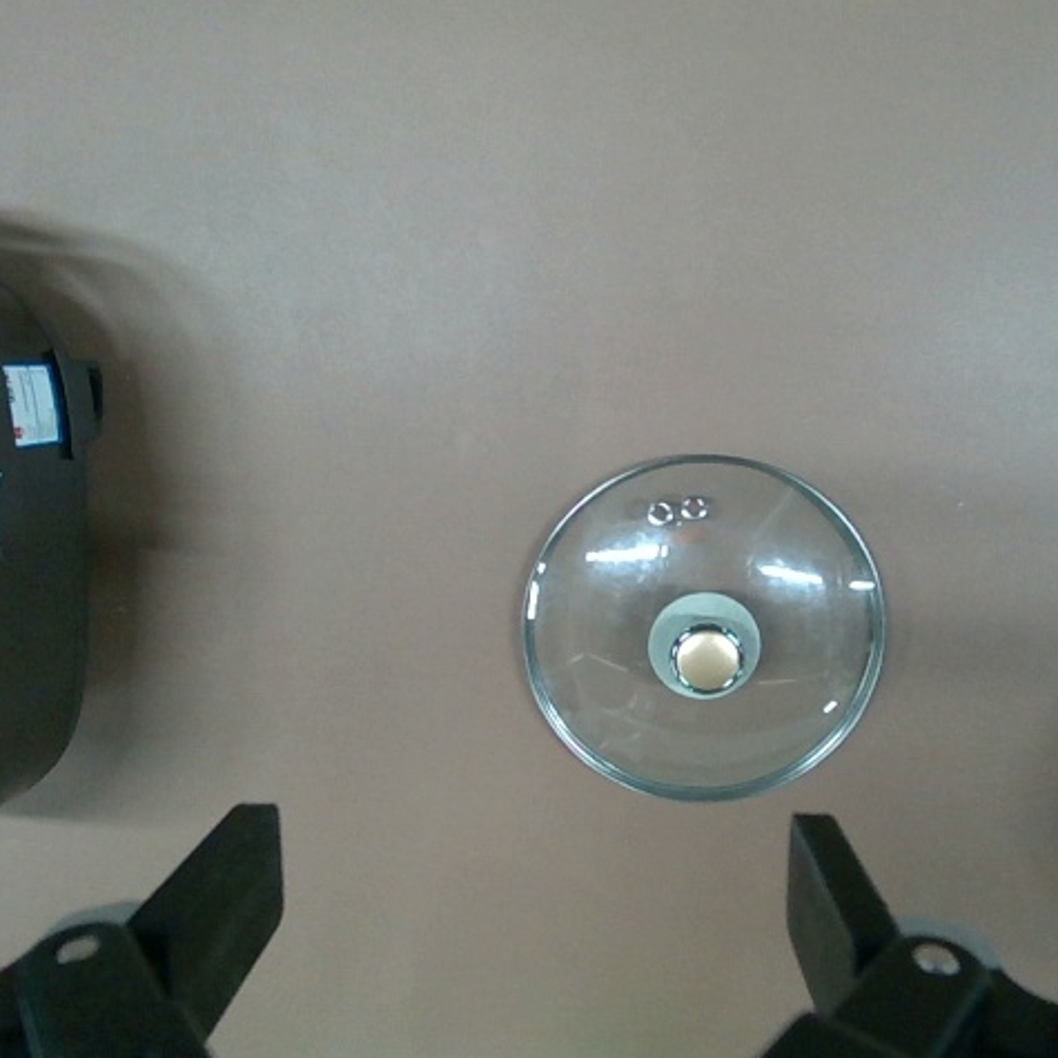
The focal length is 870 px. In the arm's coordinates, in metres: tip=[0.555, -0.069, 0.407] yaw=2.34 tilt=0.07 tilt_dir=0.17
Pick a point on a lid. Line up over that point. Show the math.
Lid: at (704, 606)
Going straight down, the gripper lands at: (601, 533)
Offset right in the picture ≈ 0.066 m
Offset up in the picture ≈ -0.044 m
Picture right, in the arm's axes = (cos(yaw), sin(yaw)) = (cos(2.34), sin(2.34)) = (-0.696, 0.718)
Picture up, in the arm's axes = (-sin(yaw), cos(yaw)) = (-0.718, -0.696)
Move = offset right * picture right + offset up * picture up = 0.066 * (-0.696, 0.718) + (-0.044) * (-0.718, -0.696) = (-0.014, 0.078) m
Target = tip + move = (0.555, -0.069) + (-0.014, 0.078) = (0.541, 0.009) m
Distance to move = sqrt((-0.014)^2 + 0.078^2) = 0.079 m
Lined up before moving (within 0.02 m)? 0.079 >= 0.02, so no
